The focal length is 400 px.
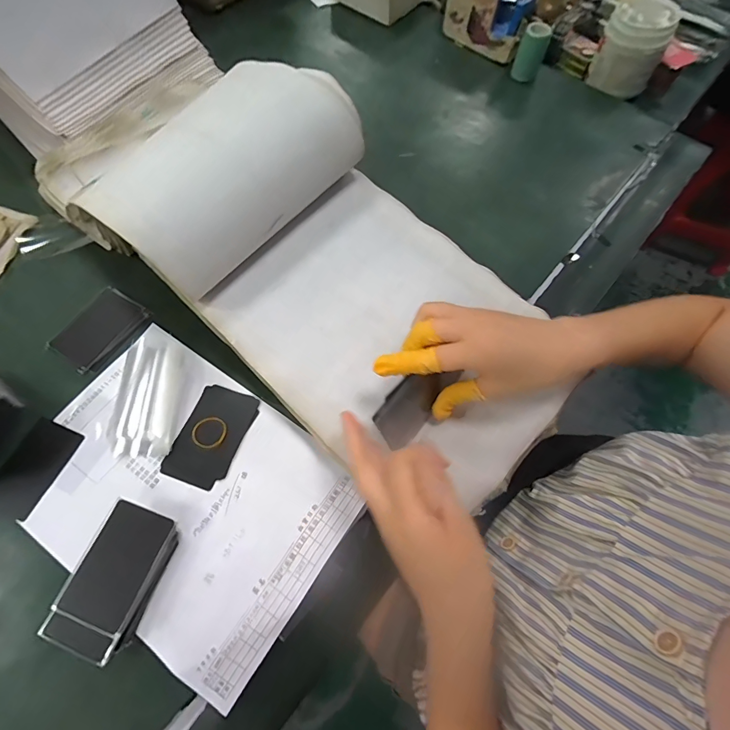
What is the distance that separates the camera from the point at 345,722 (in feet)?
3.065

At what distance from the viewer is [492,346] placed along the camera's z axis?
11.62 inches

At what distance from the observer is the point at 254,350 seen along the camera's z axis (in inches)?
14.82

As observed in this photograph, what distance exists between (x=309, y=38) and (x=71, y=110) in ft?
1.257

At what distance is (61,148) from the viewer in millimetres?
495

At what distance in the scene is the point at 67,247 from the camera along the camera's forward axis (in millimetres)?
459

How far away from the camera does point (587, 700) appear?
0.224 metres

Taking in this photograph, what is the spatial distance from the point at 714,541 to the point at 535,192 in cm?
45.9

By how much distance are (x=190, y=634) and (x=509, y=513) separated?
29.4cm

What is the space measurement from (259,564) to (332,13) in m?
0.868

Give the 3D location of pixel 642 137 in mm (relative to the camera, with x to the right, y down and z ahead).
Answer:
(416, -341, 593)

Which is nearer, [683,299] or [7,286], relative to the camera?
[683,299]

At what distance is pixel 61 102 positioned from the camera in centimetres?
50.8

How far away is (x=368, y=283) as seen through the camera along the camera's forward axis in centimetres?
41.2

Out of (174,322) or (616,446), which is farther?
(174,322)

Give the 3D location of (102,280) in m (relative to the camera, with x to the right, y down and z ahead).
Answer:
(-0.300, -0.097, 0.453)

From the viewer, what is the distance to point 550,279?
495mm

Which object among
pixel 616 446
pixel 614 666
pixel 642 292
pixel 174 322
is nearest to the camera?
pixel 614 666

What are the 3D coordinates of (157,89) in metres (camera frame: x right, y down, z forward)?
(-0.287, -0.382, 0.550)

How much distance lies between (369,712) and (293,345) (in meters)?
1.034

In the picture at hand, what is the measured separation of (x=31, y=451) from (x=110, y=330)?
139 mm

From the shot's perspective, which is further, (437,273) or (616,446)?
(437,273)

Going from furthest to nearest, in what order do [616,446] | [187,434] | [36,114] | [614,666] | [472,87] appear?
[472,87]
[36,114]
[187,434]
[616,446]
[614,666]
